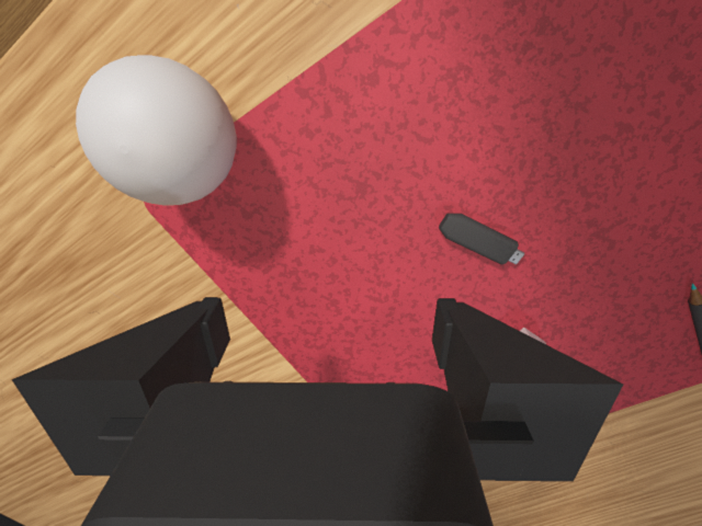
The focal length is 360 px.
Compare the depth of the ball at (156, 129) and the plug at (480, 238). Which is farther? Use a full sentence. As for the ball at (156, 129) and the plug at (480, 238), the farther away is the plug.
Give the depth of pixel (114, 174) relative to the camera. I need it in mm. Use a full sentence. In camera coordinates, pixel (114, 174) has a depth of 127 mm.
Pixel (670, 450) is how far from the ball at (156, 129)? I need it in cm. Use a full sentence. Pixel (670, 450) lies at a distance from the ball at (156, 129) of about 39.8 cm.
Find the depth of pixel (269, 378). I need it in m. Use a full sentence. Pixel (269, 378) lies at roughly 0.248 m from the camera.
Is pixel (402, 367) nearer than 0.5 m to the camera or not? Yep.
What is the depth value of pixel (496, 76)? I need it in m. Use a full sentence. From the viewpoint of this photo, pixel (496, 76) is 0.157 m away.
